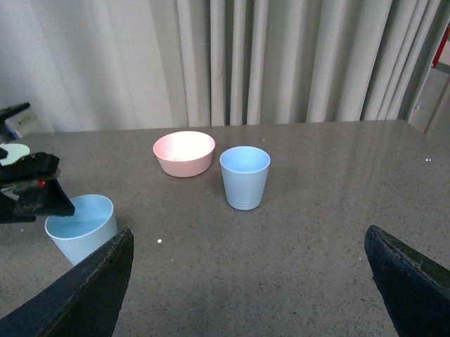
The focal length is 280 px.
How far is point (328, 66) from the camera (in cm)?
63.8
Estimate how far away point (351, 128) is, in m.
0.70
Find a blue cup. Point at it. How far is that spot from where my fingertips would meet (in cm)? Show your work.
Where the fingertips would meet: pixel (247, 234), depth ≈ 10.0 cm
Blue cup: pixel (244, 164), depth ≈ 46.6 cm
Ahead = object depth - fingertip depth = 46.6 - 10.0 = 36.6 cm
Right of the fingertips ≈ 2.4 cm
Down from the fingertips ≈ -3.4 cm
Total distance = √(ahead² + right² + down²) = √(36.6² + 2.4² + (-3.4)²) = 36.8 cm
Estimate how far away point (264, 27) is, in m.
0.58
